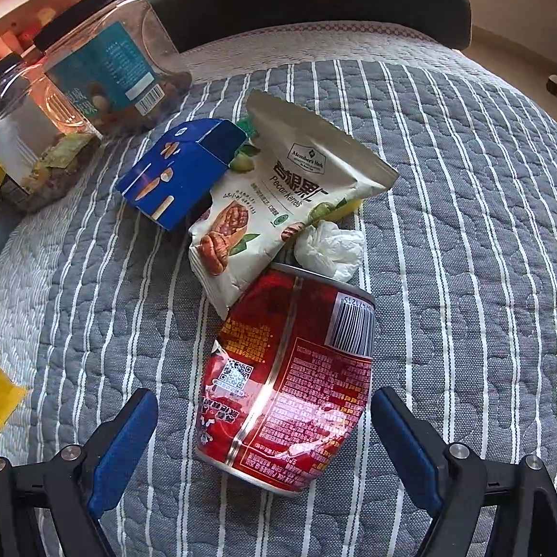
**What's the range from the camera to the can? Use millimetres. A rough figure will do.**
~111 millimetres

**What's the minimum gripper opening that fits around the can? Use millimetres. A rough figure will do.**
~65 millimetres

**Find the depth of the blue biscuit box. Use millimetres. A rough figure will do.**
~136 millimetres

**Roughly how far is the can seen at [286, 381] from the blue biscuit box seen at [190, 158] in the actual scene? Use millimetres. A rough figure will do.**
~119 millimetres

